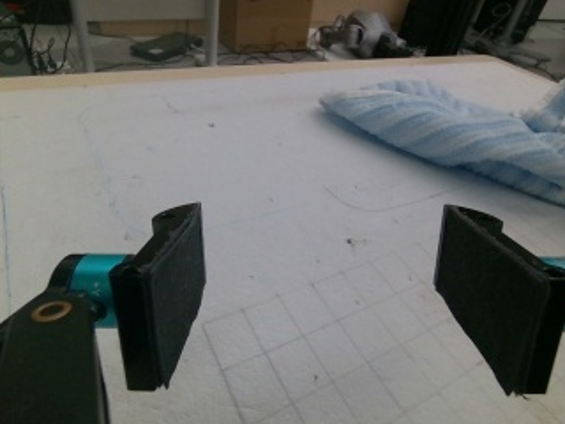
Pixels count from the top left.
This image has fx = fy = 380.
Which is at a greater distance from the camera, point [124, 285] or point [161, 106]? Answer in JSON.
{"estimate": "point [161, 106]"}
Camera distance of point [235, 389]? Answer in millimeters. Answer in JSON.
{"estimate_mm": 152}
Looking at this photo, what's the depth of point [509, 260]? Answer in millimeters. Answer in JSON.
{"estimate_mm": 72}
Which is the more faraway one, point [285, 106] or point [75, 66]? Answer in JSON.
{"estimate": "point [75, 66]"}
